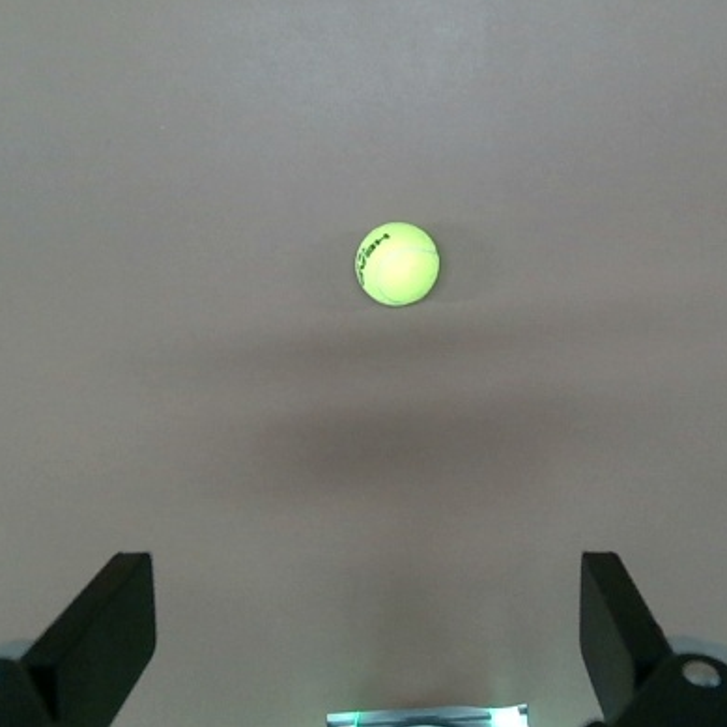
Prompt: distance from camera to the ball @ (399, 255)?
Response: 55.1 centimetres

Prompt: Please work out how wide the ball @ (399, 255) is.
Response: 6.4 centimetres

